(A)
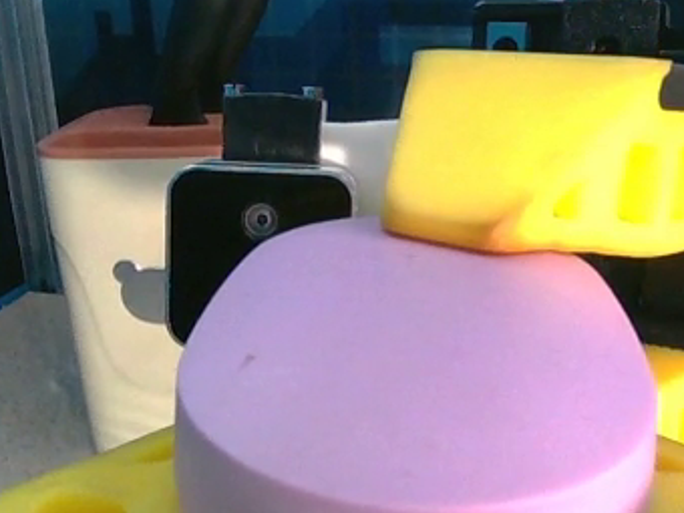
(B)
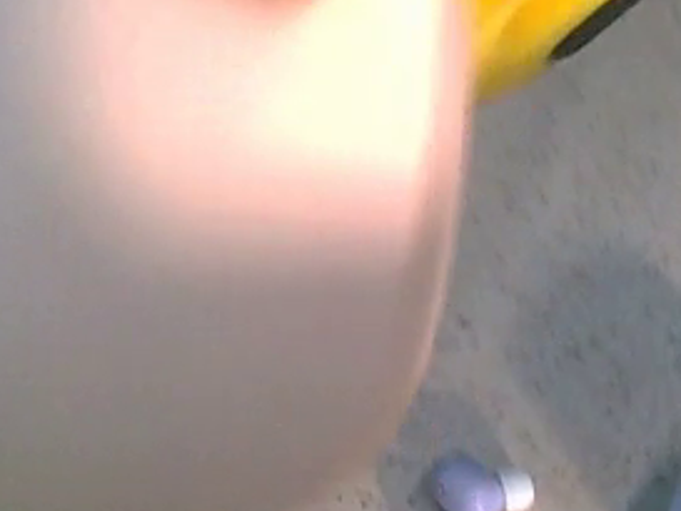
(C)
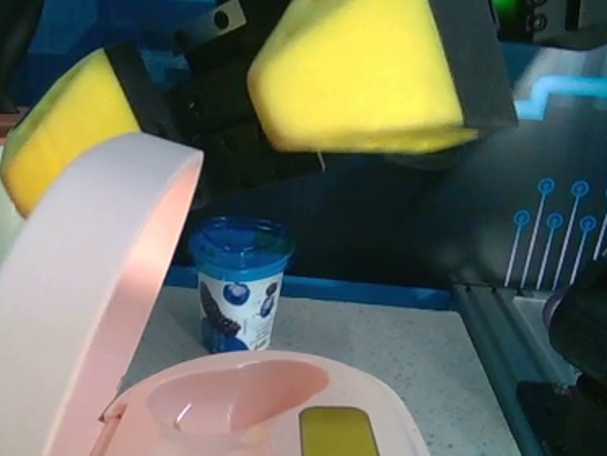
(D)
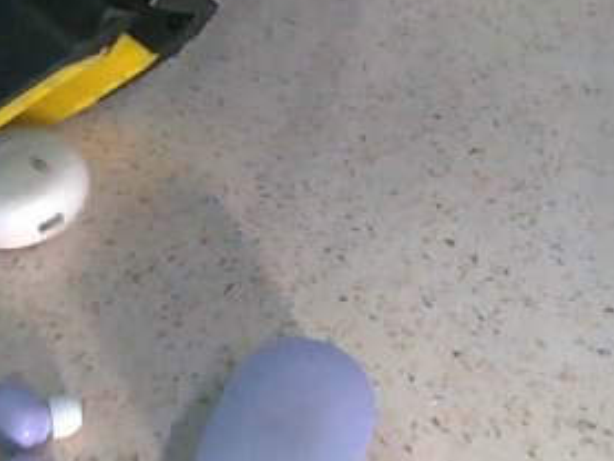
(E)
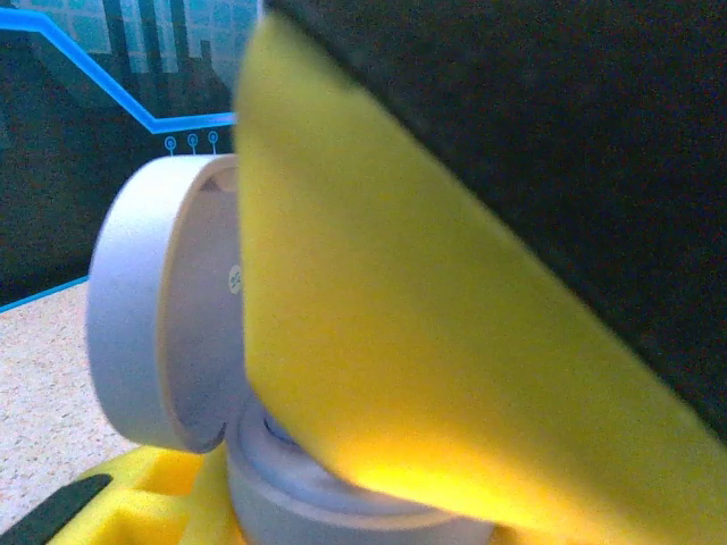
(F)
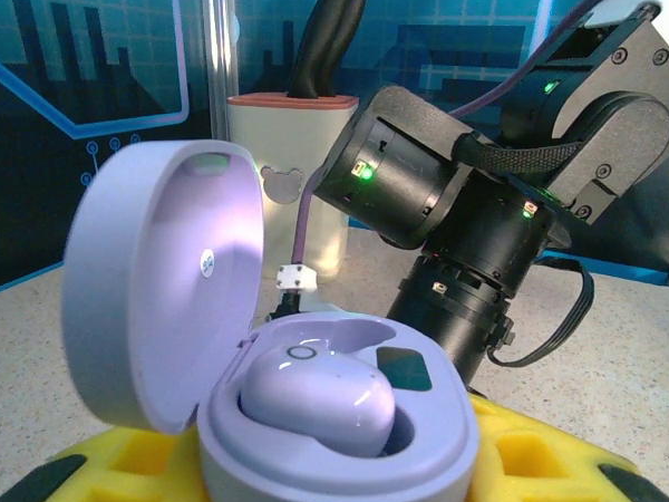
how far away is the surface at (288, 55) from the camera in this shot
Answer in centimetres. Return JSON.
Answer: {"value_cm": 71.8}
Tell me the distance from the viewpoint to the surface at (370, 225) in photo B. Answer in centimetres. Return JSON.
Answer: {"value_cm": 6.6}
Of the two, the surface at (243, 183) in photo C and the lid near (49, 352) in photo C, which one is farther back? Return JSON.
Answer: {"value": "surface at (243, 183) in photo C"}
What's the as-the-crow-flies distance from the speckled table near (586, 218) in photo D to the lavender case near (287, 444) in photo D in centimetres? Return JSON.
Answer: {"value_cm": 15.7}
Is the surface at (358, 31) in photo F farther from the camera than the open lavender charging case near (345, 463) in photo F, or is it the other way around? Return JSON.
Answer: {"value": "surface at (358, 31) in photo F"}
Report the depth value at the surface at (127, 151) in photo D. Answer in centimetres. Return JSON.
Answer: {"value_cm": 32.2}
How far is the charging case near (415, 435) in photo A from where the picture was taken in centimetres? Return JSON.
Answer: {"value_cm": 5.7}
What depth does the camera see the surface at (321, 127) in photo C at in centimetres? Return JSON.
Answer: {"value_cm": 11.8}
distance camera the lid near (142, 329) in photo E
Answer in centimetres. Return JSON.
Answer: {"value_cm": 4.4}
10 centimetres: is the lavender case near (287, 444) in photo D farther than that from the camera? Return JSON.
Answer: {"value": true}
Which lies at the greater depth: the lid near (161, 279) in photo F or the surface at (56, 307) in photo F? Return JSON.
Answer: {"value": "surface at (56, 307) in photo F"}
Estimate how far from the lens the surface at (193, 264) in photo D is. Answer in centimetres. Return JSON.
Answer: {"value_cm": 28.9}
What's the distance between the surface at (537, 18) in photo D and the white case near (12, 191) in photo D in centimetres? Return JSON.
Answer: {"value_cm": 25.4}
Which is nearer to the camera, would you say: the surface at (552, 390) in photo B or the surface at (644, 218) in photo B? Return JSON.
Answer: {"value": "surface at (552, 390) in photo B"}
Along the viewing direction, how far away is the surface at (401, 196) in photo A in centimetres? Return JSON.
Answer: {"value_cm": 8.6}
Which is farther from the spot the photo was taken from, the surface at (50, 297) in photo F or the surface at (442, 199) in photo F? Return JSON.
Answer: {"value": "surface at (50, 297) in photo F"}
